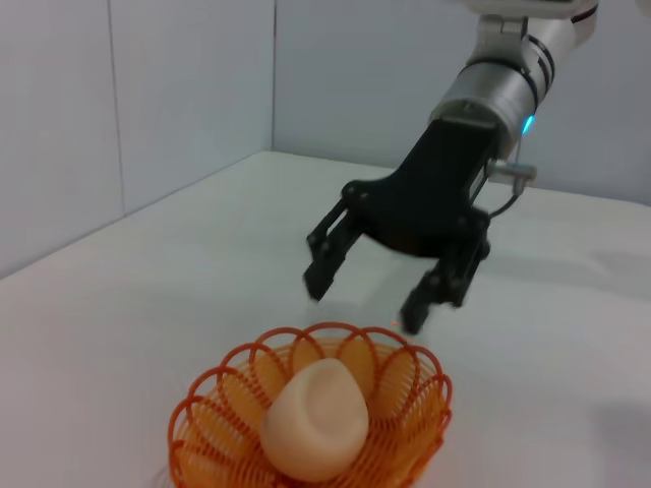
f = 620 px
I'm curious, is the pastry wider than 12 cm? nope
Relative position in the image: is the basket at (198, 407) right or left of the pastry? left
